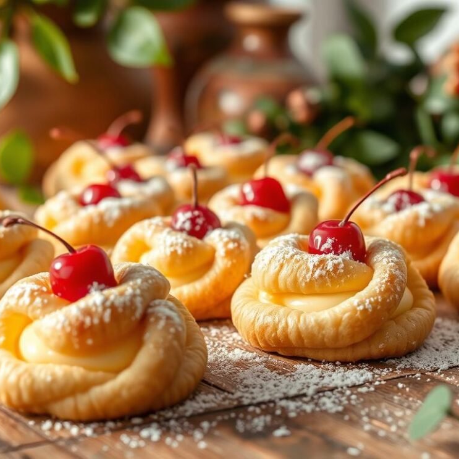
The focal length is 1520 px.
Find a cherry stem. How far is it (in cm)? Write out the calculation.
Pixel: (29, 223)
Endpoints: (6, 217), (74, 248)
Size in pixels = √((74 − 6)² + (248 − 217)²) = 75 px
Real size ≈ 2.8 cm
Distance = focal length × real size ÷ size in pixels = 1520 × 2.8 ÷ 75 = 56.7 cm
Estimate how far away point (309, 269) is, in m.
0.572
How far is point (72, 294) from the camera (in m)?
0.537
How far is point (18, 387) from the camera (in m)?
0.517
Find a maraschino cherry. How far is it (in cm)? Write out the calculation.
Pixel: (75, 266)
Endpoints: (5, 218), (109, 287)
Size in pixels = √((109 − 5)² + (287 − 218)²) = 125 px
Real size ≈ 4.4 cm
Distance = focal length × real size ÷ size in pixels = 1520 × 4.4 ÷ 125 = 53.5 cm
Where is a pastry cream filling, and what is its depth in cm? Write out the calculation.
Pixel: (83, 357)
Endpoints: (18, 349), (134, 356)
Size in pixels = √((134 − 18)² + (356 − 349)²) = 116 px
Real size ≈ 4.0 cm
Distance = focal length × real size ÷ size in pixels = 1520 × 4.0 ÷ 116 = 52.4 cm
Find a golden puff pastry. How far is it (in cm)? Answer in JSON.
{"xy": [93, 348], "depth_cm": 52.3}
